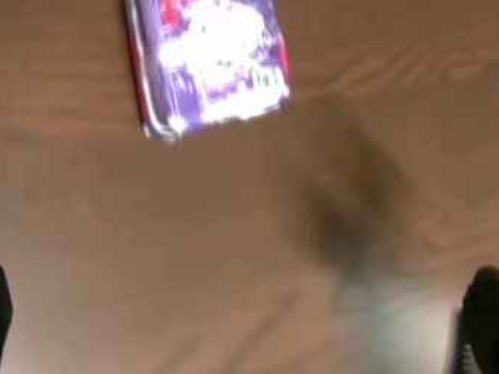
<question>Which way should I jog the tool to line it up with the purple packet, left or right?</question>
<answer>left</answer>
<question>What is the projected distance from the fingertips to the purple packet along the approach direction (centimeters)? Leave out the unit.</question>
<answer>27.4</answer>
